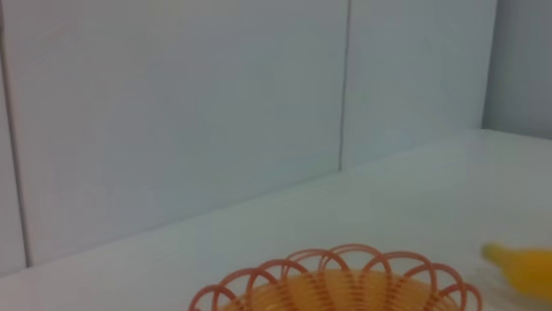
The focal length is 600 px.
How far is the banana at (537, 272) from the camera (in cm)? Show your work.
True size ≈ 3.3 cm
Edge pixels: (535, 297), (539, 249)
Size in pixels = √((539 - 535)² + (297 - 249)²) = 48 px
Distance from the camera = focal length · true size / size in pixels = 600 · 3.3 / 48 = 41.2 cm
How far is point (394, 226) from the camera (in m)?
0.563
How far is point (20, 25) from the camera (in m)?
0.414
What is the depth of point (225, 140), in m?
0.580
